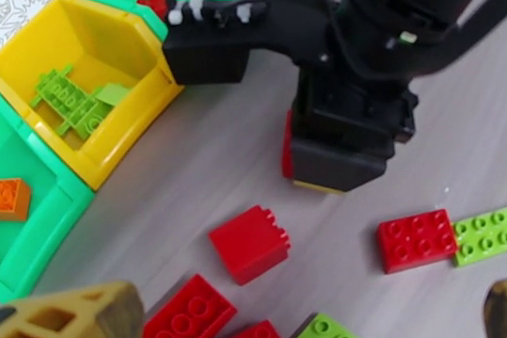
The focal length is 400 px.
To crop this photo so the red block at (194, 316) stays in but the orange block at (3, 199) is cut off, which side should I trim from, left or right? left
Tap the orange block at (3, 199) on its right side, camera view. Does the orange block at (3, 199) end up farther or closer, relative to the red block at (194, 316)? farther
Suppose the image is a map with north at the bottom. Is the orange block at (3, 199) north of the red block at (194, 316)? no
